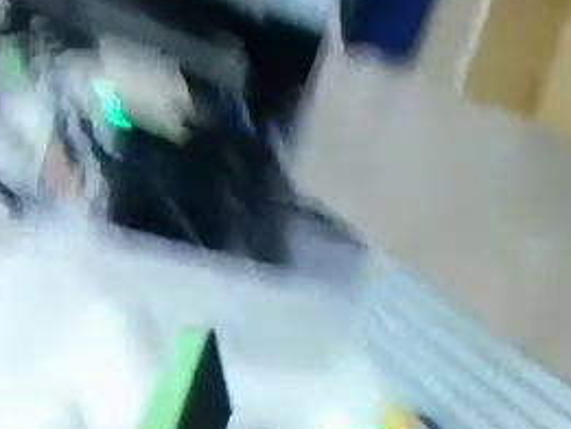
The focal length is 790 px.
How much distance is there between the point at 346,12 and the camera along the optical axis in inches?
38.48

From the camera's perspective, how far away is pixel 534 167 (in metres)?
0.710

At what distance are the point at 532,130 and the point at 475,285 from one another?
160 mm

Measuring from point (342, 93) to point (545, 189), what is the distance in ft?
1.445

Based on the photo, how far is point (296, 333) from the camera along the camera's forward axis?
2373 millimetres

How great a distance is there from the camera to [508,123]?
0.756 metres

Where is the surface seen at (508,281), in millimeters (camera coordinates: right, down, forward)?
(203, 64, 711)

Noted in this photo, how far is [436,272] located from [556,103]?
221mm

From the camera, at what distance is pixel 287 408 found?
3.298ft

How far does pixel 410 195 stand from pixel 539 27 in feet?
0.855

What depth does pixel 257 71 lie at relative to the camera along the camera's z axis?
2181 millimetres

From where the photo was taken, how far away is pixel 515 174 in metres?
0.733

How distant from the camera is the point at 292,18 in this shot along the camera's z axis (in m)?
2.193

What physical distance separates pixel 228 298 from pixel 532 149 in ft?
5.473

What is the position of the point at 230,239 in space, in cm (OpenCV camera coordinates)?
(-24.9, 11.6, 359.6)

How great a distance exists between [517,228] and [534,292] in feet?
0.224

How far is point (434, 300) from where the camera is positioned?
1.031m

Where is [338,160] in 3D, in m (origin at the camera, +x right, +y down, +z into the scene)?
(0.069, -0.070, 1.045)
